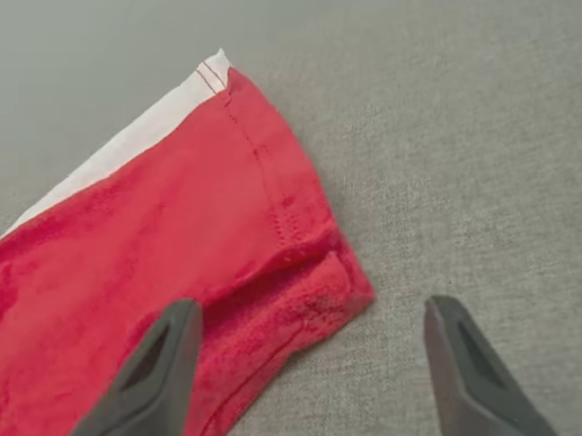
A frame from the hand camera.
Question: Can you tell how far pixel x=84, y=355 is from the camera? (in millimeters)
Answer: 188 mm

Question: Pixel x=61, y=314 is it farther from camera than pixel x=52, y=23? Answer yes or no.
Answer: no

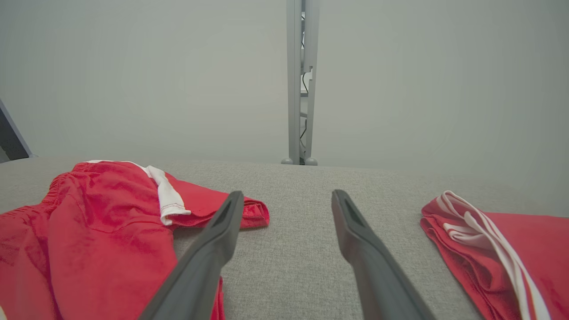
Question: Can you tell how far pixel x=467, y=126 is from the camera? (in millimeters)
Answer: 572 mm

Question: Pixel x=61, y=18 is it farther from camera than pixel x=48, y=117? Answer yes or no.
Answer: no

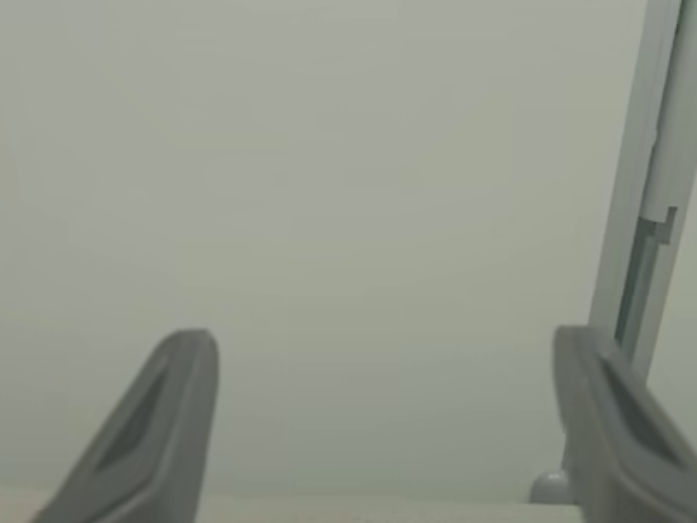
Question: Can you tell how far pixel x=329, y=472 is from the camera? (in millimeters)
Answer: 755 mm

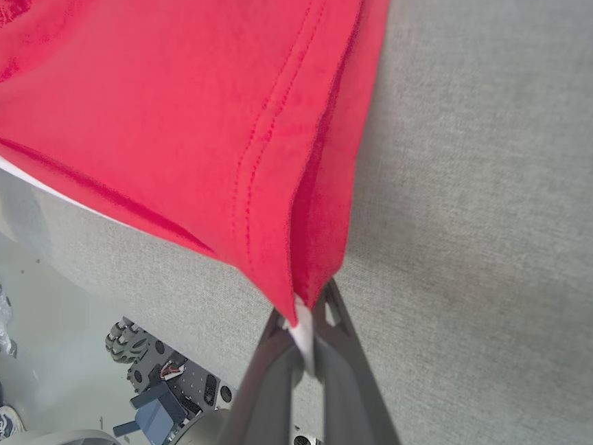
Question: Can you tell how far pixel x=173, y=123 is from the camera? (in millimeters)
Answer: 167 mm

